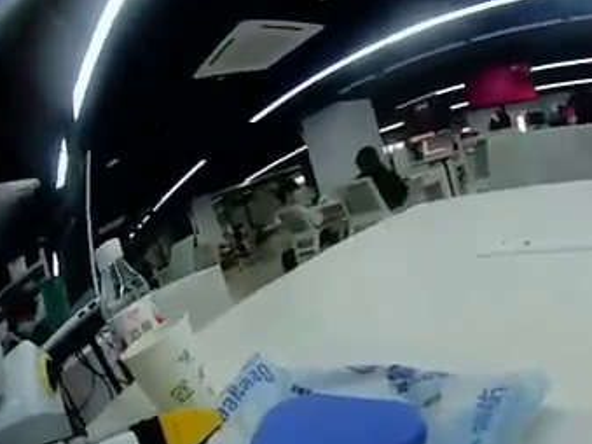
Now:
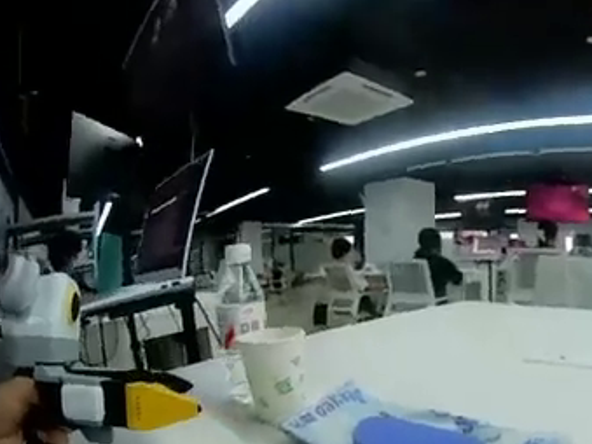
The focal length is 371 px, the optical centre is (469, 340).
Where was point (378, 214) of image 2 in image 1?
[320, 146]
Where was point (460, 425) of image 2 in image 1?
[394, 381]
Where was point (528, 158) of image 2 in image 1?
[460, 50]
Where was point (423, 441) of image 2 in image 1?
[333, 433]
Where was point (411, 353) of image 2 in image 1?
[351, 285]
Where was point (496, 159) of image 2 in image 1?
[427, 59]
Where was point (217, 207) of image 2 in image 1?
[160, 197]
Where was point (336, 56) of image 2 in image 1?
[229, 10]
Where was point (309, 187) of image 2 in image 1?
[246, 143]
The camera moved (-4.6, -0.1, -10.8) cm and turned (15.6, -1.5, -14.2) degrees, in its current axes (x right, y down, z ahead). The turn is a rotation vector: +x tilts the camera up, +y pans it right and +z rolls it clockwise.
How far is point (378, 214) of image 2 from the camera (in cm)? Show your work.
Match in image 1: (320, 146)
Lens distortion: too large to triangulate
Depth by eye ≈ 505.2 cm
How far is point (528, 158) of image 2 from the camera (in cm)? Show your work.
Match in image 1: (460, 50)
Lens distortion: too large to triangulate
Depth by eye ≈ 482.5 cm
